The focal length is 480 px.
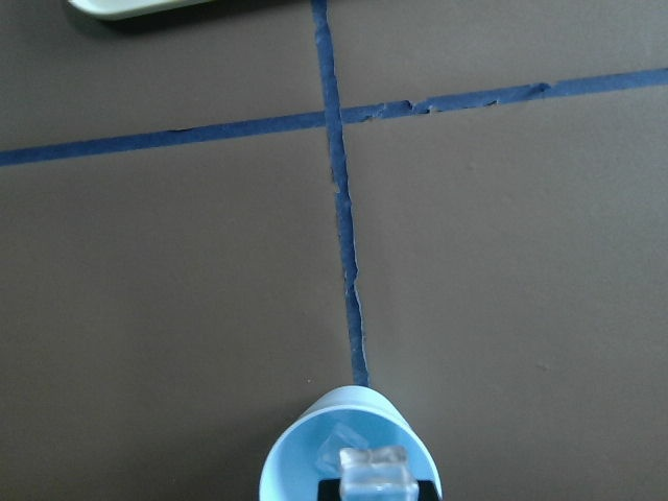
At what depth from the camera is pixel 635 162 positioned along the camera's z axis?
287 millimetres

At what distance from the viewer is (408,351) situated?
0.29 meters

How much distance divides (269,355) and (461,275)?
0.13 metres

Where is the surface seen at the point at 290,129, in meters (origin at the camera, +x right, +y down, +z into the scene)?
(-0.028, -0.074, 0.300)

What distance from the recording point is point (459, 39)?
296 millimetres

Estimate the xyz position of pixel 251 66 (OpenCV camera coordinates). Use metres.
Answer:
(-0.053, -0.115, 0.303)

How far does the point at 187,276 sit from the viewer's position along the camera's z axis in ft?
0.98

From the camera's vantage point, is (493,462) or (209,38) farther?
(209,38)

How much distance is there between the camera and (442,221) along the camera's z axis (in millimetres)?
292

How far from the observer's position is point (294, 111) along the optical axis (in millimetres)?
300

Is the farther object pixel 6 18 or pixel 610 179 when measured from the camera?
pixel 6 18

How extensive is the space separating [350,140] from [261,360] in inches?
5.72

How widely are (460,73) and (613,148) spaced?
0.333 ft

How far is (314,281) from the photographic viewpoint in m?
0.29

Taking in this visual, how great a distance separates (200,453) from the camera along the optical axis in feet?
0.96

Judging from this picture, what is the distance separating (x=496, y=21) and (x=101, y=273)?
0.29 meters

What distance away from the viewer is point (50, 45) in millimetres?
312

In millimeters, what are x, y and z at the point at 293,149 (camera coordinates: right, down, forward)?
(-26, -61, 299)

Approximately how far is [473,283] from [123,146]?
23.4cm

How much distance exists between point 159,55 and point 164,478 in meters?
0.26
